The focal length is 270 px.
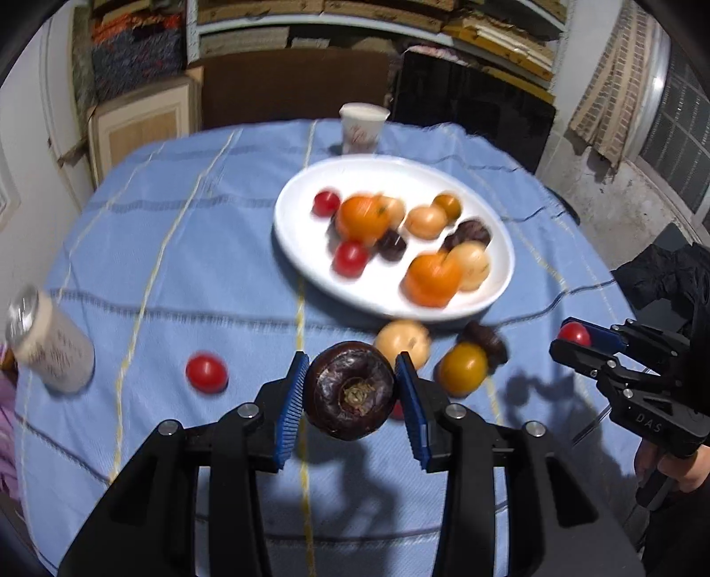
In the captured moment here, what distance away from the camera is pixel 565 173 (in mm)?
1147

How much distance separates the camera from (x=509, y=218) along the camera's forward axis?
36.9cm

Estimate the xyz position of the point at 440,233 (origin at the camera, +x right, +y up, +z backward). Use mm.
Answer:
(99, 66, -287)

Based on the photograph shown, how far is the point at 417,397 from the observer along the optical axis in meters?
0.085

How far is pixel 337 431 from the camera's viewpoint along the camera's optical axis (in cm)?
9.3

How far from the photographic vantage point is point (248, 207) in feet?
0.982

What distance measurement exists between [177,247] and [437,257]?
26.3cm

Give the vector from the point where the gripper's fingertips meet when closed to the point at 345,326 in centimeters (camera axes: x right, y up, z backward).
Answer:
(-0.4, 0.7, -9.3)

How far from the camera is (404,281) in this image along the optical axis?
25.1 centimetres

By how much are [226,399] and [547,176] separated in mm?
1911

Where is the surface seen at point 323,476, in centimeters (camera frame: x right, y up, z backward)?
(-1.8, -12.3, -15.2)

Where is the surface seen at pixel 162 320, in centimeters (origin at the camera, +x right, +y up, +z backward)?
(-16.9, -2.5, -20.1)

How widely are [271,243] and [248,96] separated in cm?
108.0

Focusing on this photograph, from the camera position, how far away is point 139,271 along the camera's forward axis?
225mm

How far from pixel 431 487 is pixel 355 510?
5.6cm

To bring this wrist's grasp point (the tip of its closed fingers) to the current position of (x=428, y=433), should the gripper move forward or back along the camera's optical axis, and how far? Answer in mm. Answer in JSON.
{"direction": "back", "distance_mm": 63}

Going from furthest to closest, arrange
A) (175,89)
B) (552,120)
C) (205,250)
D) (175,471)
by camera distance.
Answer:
1. (552,120)
2. (175,89)
3. (205,250)
4. (175,471)

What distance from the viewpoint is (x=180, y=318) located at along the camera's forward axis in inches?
8.10

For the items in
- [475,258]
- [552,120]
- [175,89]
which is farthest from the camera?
[552,120]

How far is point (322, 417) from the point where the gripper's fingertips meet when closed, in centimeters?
4.1

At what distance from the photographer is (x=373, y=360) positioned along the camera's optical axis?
0.329ft

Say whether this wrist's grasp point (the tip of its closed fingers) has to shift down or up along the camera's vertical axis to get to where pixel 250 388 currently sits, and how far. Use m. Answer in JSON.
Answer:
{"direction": "down", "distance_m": 0.036}

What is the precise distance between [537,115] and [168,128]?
1.898m

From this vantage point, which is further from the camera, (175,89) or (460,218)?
(175,89)

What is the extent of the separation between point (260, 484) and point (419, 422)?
0.139 metres

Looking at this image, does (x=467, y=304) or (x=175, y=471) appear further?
(x=467, y=304)

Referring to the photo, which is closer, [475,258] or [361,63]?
[475,258]
